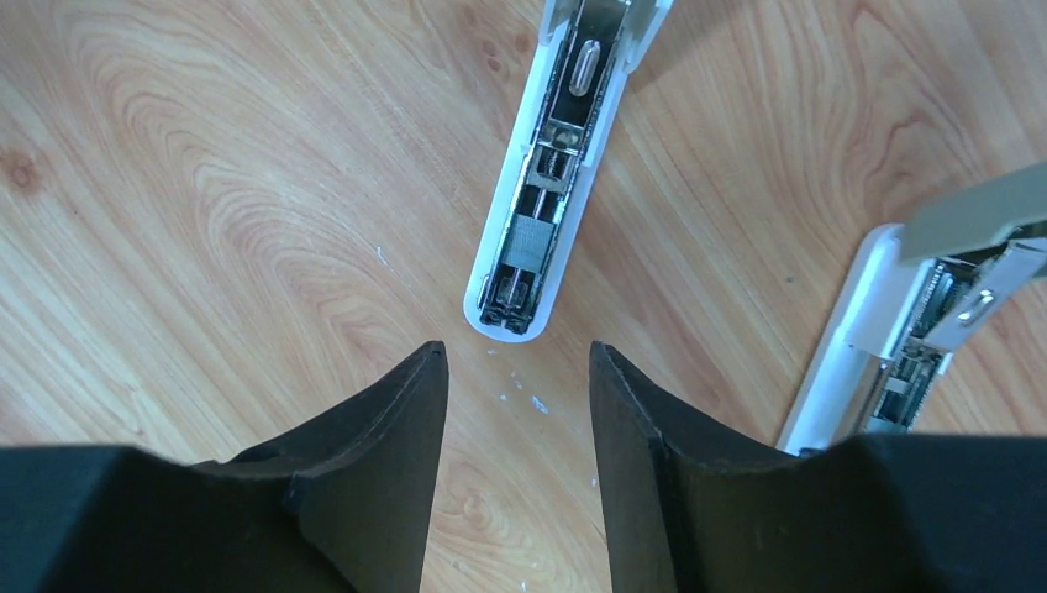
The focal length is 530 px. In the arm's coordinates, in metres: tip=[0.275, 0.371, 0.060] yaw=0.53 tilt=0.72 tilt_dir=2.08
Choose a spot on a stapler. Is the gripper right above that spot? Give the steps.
Stapler: pixel (940, 268)
Spot straight below the gripper: (499, 340)
Gap right in the image ≈ 0.130 m
Gap up in the image ≈ 0.024 m
Image right, in the arm's axes = (cos(yaw), sin(yaw)) = (cos(0.53), sin(0.53)) = (0.863, 0.506)
Image up, in the arm's axes = (-sin(yaw), cos(yaw)) = (-0.506, 0.863)
Move = gap right × image right + gap up × image up = 0.130 × (0.863, 0.506) + 0.024 × (-0.506, 0.863) = (0.100, 0.086) m
Goal = tip + move = (0.275, 0.371) + (0.100, 0.086) = (0.375, 0.457) m
Length of the move = √(0.100² + 0.086²) = 0.132 m
Lined up (within 0.02 m)? 0.132 ≥ 0.02, so no
